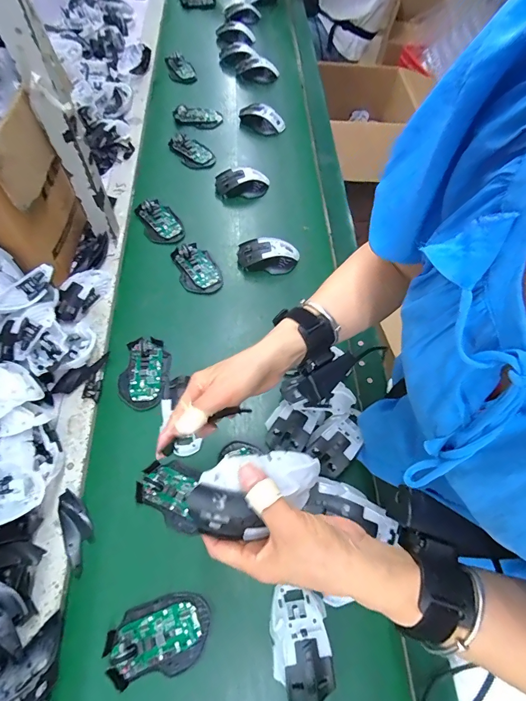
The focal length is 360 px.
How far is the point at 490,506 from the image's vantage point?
0.235 metres

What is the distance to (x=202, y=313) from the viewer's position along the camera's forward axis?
66.7cm

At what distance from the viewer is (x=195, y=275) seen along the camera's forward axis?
0.660m

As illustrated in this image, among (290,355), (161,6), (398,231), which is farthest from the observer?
(161,6)

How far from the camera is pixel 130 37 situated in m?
1.028

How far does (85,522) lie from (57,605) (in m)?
0.090

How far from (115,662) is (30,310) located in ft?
1.486

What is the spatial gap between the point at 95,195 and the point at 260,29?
901 mm

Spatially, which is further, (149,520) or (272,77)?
(272,77)

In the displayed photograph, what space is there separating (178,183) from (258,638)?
2.589ft

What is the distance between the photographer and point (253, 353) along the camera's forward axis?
14.25 inches

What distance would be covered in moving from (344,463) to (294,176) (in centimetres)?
82.0

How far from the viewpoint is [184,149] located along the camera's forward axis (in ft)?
2.679

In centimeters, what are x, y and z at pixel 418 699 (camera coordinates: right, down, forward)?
(17.2, 38.5, 40.2)

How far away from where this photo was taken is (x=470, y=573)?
26.3 centimetres

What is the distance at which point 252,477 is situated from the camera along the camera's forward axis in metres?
0.267

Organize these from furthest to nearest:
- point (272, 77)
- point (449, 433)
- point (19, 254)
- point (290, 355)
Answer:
point (272, 77) → point (19, 254) → point (290, 355) → point (449, 433)

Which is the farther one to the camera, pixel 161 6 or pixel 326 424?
pixel 161 6

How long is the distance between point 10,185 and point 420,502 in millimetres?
559

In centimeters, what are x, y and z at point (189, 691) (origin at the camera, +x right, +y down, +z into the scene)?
(-8.1, 37.8, 40.3)

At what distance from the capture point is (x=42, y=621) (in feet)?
1.383

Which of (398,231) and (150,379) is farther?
(150,379)

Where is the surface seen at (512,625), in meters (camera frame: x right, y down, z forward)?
(0.170, 0.187, 0.247)
